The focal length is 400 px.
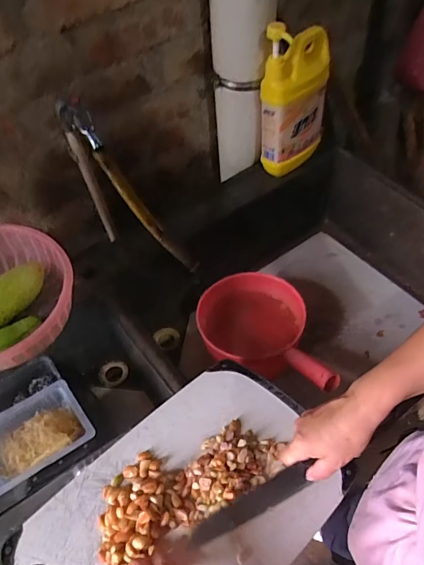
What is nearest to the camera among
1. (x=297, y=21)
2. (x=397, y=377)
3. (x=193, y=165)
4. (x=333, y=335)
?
(x=397, y=377)

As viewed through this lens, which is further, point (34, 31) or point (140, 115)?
point (140, 115)

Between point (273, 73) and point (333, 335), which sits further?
point (333, 335)

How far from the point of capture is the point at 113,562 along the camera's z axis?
417 mm

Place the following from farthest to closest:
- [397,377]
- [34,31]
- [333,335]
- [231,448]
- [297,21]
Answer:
[297,21] → [333,335] → [34,31] → [231,448] → [397,377]

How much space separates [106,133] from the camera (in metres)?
0.874

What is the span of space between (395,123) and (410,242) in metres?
0.491

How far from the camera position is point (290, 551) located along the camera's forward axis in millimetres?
415

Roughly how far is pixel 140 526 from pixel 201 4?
34.08 inches

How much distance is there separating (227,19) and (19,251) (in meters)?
0.589

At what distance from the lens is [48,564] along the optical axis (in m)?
0.445

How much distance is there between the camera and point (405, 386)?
368 millimetres

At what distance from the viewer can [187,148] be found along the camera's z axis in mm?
978

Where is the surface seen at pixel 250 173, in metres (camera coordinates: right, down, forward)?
(0.087, -0.212, 0.900)

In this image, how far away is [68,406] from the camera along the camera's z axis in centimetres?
62.8

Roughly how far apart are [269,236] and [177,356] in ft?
1.118

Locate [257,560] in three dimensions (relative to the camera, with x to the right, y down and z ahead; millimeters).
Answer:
(53, 328, 410)

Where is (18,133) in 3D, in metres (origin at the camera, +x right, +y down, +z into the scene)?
(-0.315, -0.228, 0.743)

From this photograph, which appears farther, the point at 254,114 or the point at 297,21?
the point at 297,21

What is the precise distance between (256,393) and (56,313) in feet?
1.111

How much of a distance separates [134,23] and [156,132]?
0.194 m

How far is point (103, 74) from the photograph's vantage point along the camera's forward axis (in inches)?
30.86

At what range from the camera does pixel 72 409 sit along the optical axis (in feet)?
2.045
